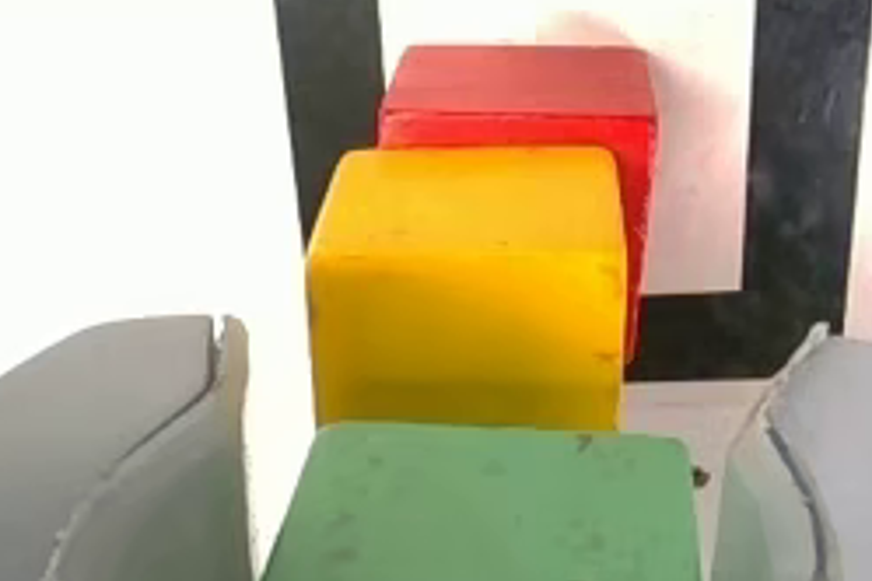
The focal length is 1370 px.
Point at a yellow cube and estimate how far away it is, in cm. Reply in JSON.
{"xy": [471, 267], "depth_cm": 17.1}
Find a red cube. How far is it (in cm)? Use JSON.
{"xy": [453, 92], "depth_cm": 21.0}
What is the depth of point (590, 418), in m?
0.18
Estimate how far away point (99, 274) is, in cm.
27.0
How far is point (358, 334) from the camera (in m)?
0.18
